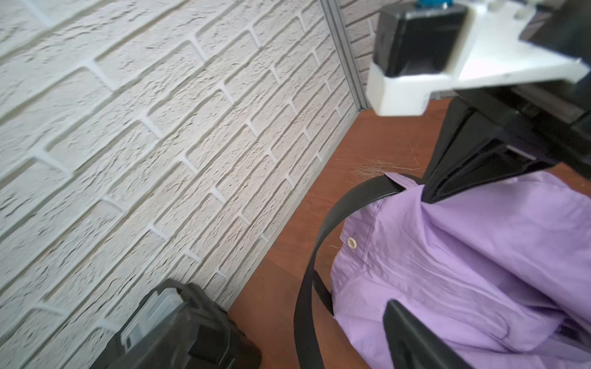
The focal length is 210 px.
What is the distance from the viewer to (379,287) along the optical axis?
0.26 meters

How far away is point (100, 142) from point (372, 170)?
1.894 ft

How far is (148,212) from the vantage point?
40.9cm

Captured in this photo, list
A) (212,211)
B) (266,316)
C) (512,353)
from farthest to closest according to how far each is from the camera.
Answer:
(212,211)
(266,316)
(512,353)

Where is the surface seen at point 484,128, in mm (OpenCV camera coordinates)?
(129, -39, 138)

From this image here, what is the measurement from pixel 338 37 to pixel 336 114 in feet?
0.72

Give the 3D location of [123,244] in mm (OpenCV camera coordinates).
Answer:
(-315, 95, 390)

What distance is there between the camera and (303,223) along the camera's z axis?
0.57 m

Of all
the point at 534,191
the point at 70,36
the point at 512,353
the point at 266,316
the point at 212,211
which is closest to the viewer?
the point at 534,191

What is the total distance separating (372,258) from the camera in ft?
0.86

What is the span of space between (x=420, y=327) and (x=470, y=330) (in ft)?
0.73

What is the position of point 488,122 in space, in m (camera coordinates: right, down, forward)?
(0.129, -0.042, 0.136)

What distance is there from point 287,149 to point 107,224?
1.423 feet

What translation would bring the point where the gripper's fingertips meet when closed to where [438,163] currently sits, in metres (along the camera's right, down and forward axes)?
(0.125, -0.072, 0.080)

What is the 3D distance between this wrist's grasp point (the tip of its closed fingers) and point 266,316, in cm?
41.4

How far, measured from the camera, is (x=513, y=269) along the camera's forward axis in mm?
176

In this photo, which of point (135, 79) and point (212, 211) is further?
point (212, 211)

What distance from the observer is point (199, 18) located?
0.41m

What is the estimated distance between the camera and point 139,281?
416 millimetres

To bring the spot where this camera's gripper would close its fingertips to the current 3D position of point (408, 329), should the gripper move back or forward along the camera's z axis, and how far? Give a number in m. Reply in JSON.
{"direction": "back", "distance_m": 0.020}

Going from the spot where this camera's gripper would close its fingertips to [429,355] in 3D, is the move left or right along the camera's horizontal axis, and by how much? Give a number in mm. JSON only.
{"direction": "right", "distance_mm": 44}

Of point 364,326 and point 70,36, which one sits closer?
point 364,326

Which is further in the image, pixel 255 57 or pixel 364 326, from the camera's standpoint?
pixel 255 57

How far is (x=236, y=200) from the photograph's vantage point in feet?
1.75

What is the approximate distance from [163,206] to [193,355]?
26.2 centimetres

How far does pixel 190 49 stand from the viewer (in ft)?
1.35

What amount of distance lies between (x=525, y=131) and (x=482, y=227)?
0.09m
